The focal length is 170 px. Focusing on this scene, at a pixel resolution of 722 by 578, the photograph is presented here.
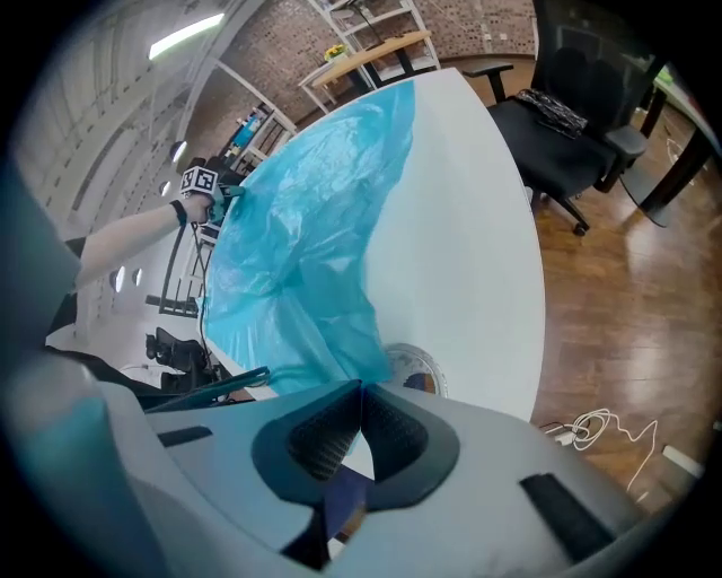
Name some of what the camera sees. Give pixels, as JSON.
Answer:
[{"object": "bag", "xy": [304, 225]}, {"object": "round sticker", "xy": [412, 367]}]

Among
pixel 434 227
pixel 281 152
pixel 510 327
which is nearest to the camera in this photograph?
pixel 510 327

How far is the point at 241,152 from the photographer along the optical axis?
1.581 meters

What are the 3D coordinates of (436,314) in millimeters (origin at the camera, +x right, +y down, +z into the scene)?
(52, 16, 116)

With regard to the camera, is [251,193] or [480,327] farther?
[251,193]

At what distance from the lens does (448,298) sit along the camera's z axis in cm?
11.6

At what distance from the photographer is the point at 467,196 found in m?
0.118

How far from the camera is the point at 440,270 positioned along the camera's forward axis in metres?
0.122

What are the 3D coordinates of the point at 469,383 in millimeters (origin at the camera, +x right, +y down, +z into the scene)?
(73, 62, 96)

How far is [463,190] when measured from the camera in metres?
0.122

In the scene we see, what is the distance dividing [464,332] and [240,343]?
339 millimetres

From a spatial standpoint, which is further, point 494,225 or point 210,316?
point 210,316

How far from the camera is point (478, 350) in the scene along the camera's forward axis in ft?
0.322

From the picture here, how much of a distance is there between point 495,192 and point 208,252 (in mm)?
3332

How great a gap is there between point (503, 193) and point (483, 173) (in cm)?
2.9

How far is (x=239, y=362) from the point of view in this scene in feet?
0.857

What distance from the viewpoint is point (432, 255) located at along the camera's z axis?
125 mm

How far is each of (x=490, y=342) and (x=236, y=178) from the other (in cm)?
247.1
